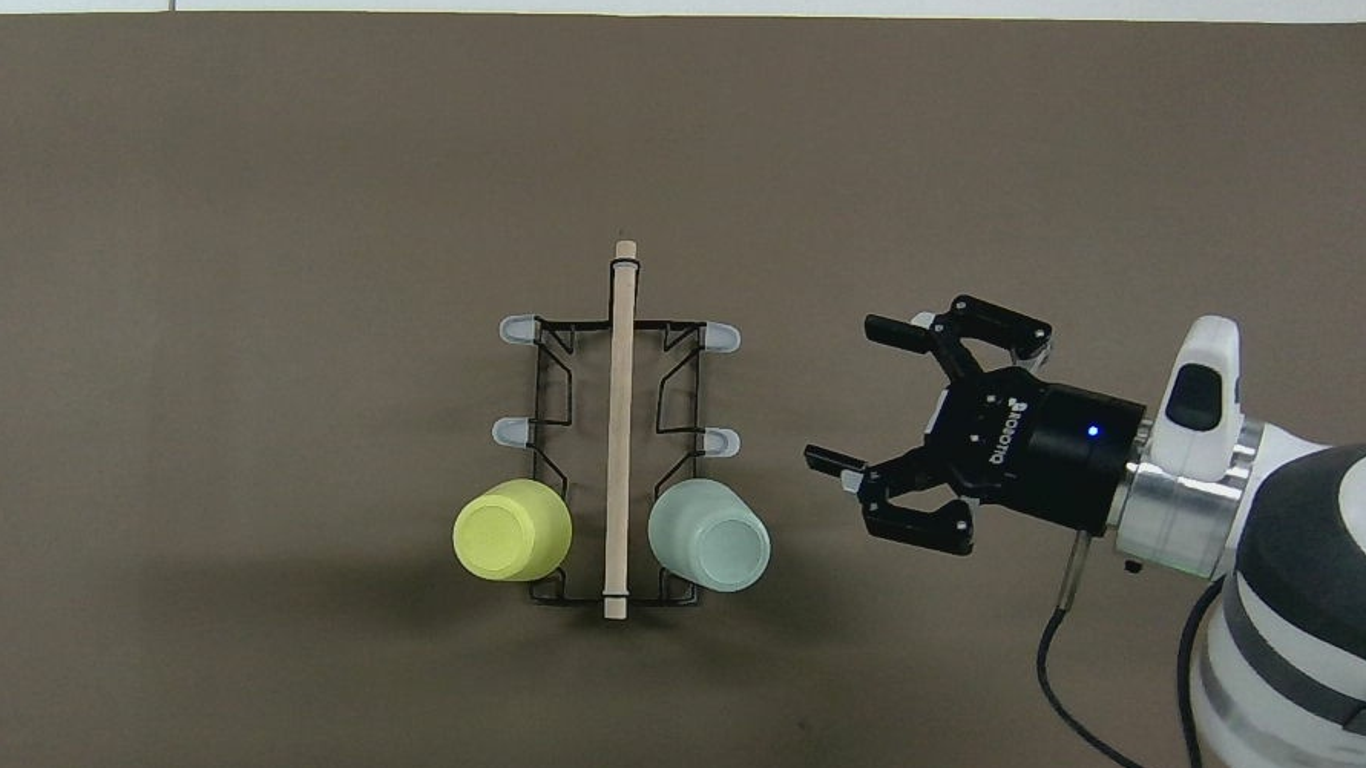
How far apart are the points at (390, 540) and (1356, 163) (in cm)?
86.6
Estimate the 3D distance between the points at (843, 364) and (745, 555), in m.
0.25
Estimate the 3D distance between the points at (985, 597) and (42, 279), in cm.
81.8
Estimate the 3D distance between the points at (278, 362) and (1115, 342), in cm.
69.6
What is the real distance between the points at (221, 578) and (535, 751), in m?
0.29
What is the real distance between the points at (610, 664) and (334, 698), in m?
0.22
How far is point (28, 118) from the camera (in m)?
0.89
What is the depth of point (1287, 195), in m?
0.88
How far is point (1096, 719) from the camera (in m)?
0.84
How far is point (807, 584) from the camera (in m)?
0.85
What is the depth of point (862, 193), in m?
0.88
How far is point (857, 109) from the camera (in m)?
0.89
